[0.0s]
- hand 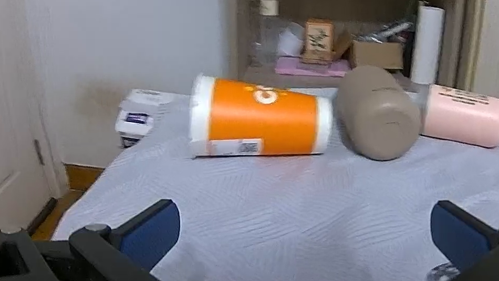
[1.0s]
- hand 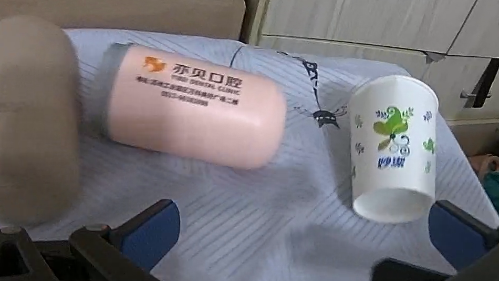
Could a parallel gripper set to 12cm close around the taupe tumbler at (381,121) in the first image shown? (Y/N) Y.
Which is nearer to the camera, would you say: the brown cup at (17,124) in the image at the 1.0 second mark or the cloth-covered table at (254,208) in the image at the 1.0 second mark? The brown cup.
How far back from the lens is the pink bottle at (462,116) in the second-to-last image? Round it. Approx. 43cm.
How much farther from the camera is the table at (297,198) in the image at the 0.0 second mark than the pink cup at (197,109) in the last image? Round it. 13cm.
